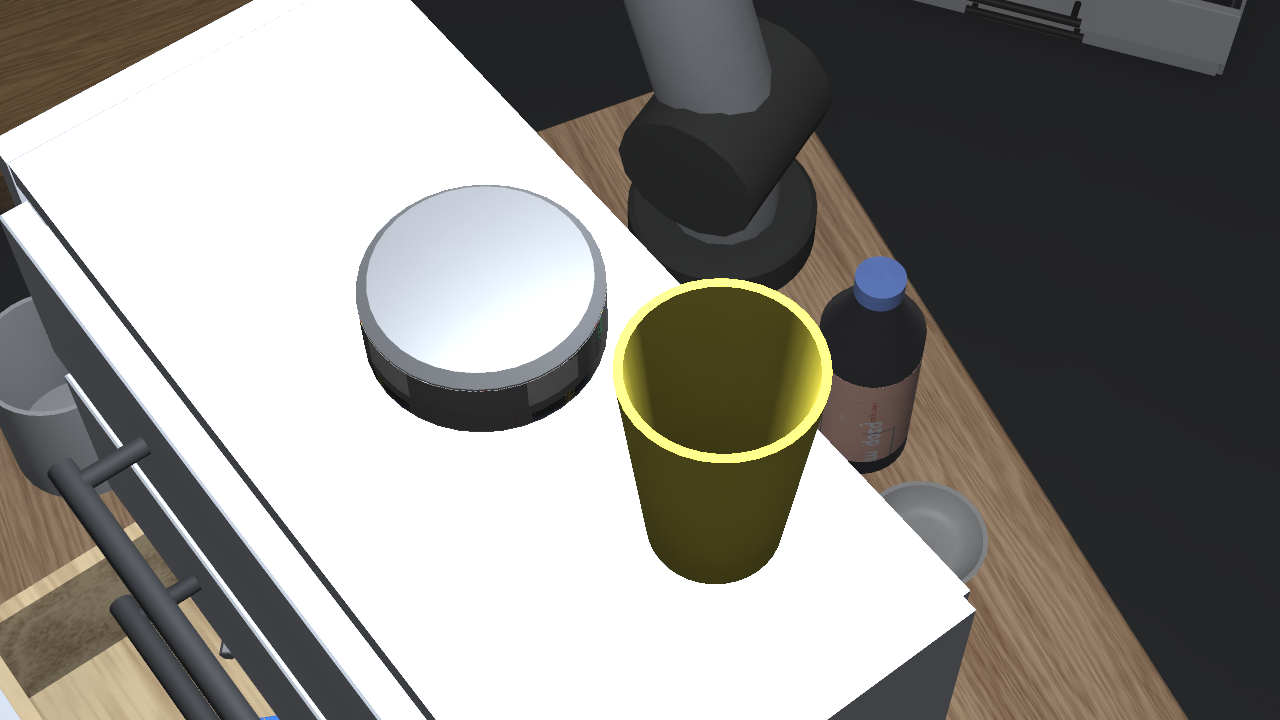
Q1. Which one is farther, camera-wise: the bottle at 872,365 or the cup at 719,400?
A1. the bottle

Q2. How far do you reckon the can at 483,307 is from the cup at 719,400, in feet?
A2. about 0.3 feet

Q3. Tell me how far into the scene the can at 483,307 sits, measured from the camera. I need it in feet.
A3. about 2.4 feet

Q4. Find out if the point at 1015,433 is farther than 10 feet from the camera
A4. no

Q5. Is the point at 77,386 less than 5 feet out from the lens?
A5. yes

